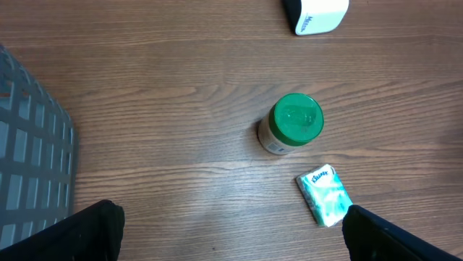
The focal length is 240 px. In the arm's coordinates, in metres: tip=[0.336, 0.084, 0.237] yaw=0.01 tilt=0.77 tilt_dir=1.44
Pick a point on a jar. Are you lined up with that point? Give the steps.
Jar: pixel (291, 124)
Going straight down, the gripper lands at: (208, 207)
Offset right in the image ≈ 0.094 m
Offset up in the image ≈ 0.097 m
Image right, in the arm's axes = (cos(yaw), sin(yaw)) = (cos(0.01), sin(0.01)) = (1.000, 0.010)
Image up, in the arm's axes = (-sin(yaw), cos(yaw)) = (-0.010, 1.000)
Move = offset right × image right + offset up × image up = 0.094 × (1.000, 0.010) + 0.097 × (-0.010, 1.000) = (0.093, 0.098) m
Target = tip + move = (0.336, 0.084) + (0.093, 0.098) = (0.429, 0.182) m
Length of the move = √(0.093² + 0.098²) = 0.135 m
Lined up (within 0.02 m)? 0.135 ≥ 0.02, so no
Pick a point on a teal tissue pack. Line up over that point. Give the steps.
Teal tissue pack: pixel (327, 198)
Going straight down, the gripper lands at: (208, 207)
Offset right in the image ≈ 0.161 m
Offset up in the image ≈ 0.012 m
Image right, in the arm's axes = (cos(yaw), sin(yaw)) = (cos(0.01), sin(0.01)) = (1.000, 0.010)
Image up, in the arm's axes = (-sin(yaw), cos(yaw)) = (-0.010, 1.000)
Move = offset right × image right + offset up × image up = 0.161 × (1.000, 0.010) + 0.012 × (-0.010, 1.000) = (0.161, 0.014) m
Target = tip + move = (0.336, 0.084) + (0.161, 0.014) = (0.497, 0.098) m
Length of the move = √(0.161² + 0.014²) = 0.162 m
Lined up before the move (within 0.02 m)? 0.162 ≥ 0.02, so no
